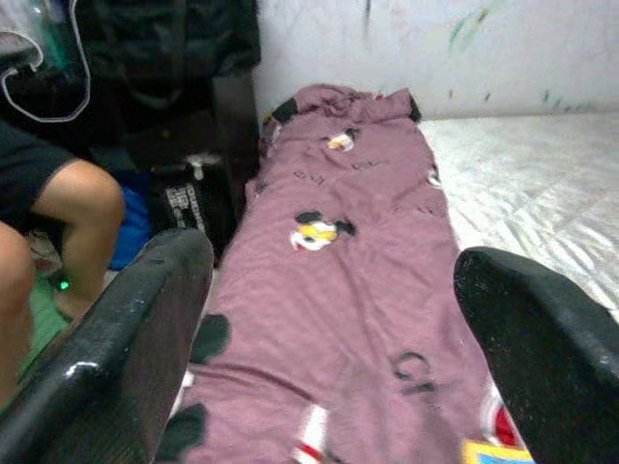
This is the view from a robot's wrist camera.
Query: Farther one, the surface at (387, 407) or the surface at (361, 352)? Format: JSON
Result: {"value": "surface at (361, 352)"}
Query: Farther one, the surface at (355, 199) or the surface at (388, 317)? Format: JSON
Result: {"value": "surface at (355, 199)"}
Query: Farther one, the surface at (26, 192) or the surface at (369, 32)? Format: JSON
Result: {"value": "surface at (369, 32)"}
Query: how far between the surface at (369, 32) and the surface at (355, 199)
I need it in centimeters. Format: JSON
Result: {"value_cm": 65.9}
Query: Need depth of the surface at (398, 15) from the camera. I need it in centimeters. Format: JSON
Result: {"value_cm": 113.7}
